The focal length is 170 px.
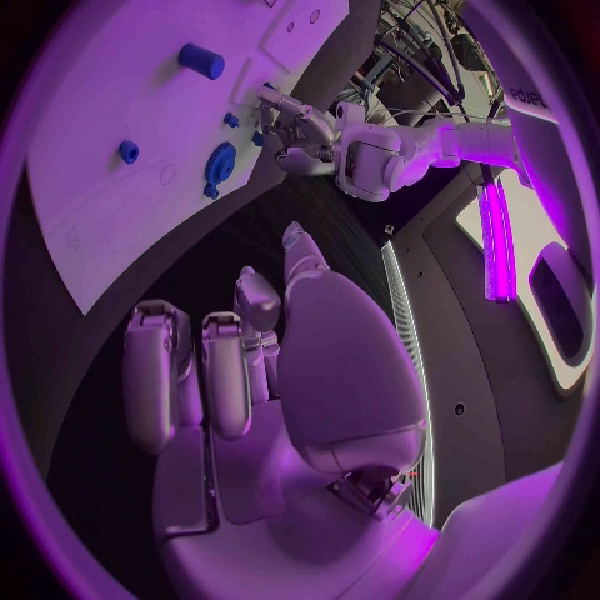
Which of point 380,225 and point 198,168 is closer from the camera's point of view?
point 198,168

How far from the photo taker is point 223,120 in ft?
0.535

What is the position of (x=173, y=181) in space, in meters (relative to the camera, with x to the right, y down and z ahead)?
(-0.153, -0.118, 0.158)

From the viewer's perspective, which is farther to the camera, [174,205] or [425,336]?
[425,336]

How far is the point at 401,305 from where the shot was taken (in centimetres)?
178.9

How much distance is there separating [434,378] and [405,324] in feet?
2.062

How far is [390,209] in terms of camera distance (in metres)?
2.207

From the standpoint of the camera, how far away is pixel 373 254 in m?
2.188

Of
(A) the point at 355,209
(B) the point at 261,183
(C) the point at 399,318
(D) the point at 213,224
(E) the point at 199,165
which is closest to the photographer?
(E) the point at 199,165

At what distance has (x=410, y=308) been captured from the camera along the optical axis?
1.633m

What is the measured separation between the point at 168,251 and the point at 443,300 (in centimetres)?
202.3

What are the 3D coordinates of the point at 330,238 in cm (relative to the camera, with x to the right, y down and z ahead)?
(32.8, -46.0, 152.4)

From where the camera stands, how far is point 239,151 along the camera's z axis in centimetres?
25.3

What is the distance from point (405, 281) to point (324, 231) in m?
1.226

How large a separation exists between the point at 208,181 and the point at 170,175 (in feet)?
0.297

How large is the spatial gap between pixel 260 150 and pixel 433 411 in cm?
165.1

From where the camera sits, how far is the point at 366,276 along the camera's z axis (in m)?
1.743

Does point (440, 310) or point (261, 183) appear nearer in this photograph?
point (261, 183)

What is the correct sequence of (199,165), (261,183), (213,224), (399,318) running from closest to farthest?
(199,165)
(213,224)
(261,183)
(399,318)

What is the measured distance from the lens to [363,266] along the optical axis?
5.858 ft

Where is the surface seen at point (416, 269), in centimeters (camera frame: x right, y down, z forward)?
(150.7, -29.9, 177.1)

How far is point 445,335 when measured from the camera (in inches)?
45.62

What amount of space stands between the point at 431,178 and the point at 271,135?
9.820 feet
